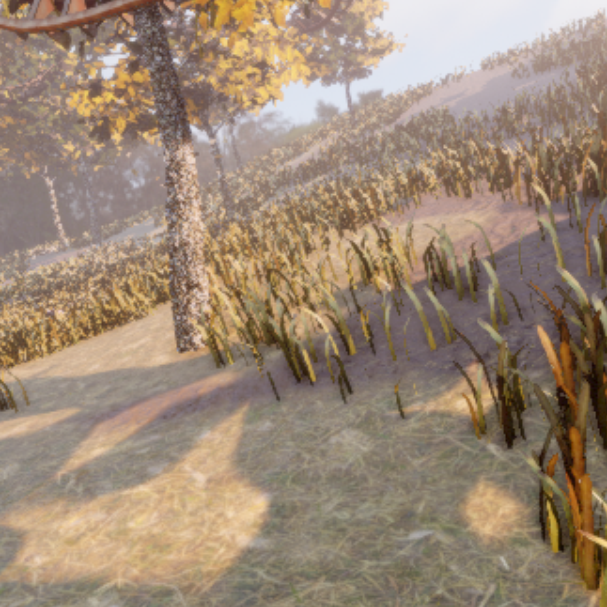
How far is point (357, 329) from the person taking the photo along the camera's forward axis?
10.1 m

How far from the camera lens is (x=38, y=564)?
5171 mm

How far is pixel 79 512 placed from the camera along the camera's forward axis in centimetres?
621

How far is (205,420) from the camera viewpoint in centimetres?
849

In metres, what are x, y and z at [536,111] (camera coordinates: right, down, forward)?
(10.89, -8.66, 30.73)

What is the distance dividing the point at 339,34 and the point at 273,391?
4869cm

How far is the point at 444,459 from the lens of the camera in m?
5.86

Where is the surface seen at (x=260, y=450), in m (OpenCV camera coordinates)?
(-0.53, 1.81, 7.07)

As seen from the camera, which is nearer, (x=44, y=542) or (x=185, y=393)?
(x=44, y=542)

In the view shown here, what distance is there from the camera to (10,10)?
13.9 meters

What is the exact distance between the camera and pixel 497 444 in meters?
5.88

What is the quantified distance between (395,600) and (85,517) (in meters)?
3.65

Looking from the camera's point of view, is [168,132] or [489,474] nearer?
[489,474]

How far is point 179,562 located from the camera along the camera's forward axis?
191 inches

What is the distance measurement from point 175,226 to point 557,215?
766 centimetres

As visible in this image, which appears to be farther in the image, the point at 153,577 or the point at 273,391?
the point at 273,391

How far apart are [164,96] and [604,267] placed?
8.37 m

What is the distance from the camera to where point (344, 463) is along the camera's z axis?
6267 millimetres

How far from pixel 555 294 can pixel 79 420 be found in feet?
25.6

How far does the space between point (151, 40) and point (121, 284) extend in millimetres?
16658

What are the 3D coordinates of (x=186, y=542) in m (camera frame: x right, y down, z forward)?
(-1.07, 2.20, 5.19)

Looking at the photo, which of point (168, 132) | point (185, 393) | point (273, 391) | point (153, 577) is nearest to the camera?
point (153, 577)

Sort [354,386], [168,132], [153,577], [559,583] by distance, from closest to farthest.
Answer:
[559,583], [153,577], [354,386], [168,132]
